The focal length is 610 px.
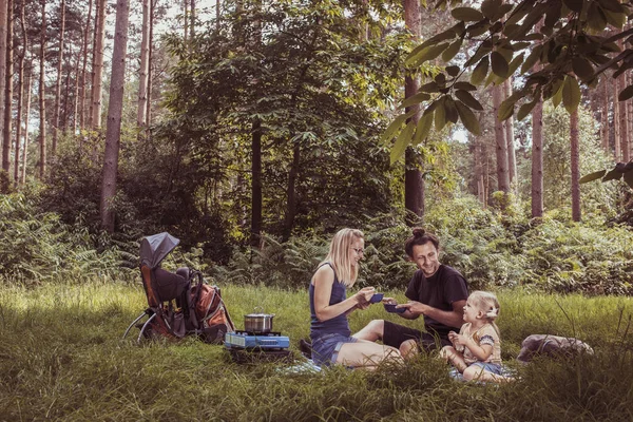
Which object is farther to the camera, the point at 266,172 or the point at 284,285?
the point at 266,172

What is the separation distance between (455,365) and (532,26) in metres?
3.22

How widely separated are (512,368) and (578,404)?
1.26m

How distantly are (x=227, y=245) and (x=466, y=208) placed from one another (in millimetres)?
6365

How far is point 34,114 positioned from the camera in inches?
1734

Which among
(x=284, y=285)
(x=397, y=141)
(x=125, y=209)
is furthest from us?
(x=125, y=209)

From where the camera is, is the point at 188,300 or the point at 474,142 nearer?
the point at 188,300

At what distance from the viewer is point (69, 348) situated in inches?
217

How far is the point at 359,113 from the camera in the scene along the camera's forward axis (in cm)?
1467

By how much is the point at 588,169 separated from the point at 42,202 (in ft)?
67.3

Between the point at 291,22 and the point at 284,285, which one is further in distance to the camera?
the point at 291,22

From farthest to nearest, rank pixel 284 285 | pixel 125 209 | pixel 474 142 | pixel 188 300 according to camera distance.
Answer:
pixel 474 142, pixel 125 209, pixel 284 285, pixel 188 300

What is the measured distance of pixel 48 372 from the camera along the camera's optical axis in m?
4.62

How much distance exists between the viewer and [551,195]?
27.9 m

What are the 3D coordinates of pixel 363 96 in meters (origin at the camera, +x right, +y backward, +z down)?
(1.15, -14.96, -2.81)

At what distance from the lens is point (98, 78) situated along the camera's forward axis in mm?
19250

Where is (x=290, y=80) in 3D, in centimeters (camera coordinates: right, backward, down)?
(-62, -1457, -311)

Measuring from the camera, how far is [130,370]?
14.7 feet

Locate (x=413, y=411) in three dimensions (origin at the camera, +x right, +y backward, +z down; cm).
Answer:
(54, -341, 112)

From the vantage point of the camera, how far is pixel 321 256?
39.6 ft

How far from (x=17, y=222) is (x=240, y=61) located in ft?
19.0

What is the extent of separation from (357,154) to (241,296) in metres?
5.99

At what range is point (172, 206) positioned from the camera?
1484 centimetres
